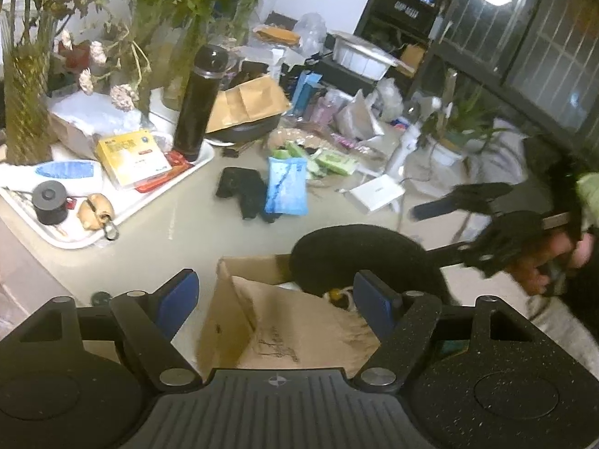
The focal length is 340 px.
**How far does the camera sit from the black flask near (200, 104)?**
About 602 mm.

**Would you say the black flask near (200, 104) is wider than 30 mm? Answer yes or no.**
Yes.

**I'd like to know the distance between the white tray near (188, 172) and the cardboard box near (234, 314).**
About 406 mm.

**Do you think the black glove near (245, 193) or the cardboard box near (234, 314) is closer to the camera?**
The cardboard box.

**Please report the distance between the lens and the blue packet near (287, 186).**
About 643 mm.

